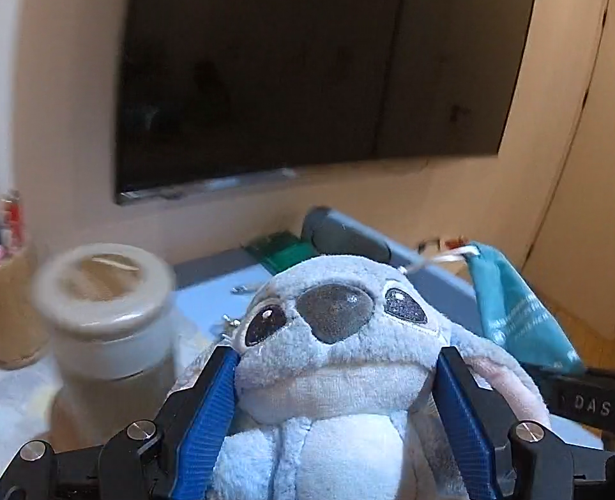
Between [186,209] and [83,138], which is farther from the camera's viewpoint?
[186,209]

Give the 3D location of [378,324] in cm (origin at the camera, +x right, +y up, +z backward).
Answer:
(1.9, -2.0, -10.6)

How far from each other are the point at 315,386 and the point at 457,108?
703mm

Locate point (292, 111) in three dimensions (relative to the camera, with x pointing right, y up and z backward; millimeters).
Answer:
(-18, 150, -409)

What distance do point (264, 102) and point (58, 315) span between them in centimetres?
30.7

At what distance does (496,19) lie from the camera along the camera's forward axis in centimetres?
63.3

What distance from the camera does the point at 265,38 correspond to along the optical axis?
0.341 m

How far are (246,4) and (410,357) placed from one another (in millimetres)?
339

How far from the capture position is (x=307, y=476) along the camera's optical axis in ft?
0.292

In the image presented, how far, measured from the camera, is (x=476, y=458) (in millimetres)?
69

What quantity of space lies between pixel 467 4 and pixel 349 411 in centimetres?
69.6

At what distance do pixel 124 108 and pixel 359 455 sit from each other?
30.0cm

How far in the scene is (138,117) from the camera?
293 millimetres

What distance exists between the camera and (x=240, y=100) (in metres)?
0.357

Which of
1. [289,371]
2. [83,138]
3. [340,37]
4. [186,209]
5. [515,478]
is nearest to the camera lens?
[515,478]

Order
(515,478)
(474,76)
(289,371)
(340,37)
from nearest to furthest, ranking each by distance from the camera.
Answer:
(515,478), (289,371), (340,37), (474,76)

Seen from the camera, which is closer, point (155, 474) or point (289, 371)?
point (155, 474)

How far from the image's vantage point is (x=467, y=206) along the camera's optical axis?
1.224 m

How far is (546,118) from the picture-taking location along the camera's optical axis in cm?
144.1

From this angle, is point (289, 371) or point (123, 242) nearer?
point (289, 371)

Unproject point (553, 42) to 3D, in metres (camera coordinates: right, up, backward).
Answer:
(0.915, 0.794, -1.118)

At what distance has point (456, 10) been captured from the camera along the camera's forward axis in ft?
1.733

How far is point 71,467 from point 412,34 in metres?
0.587
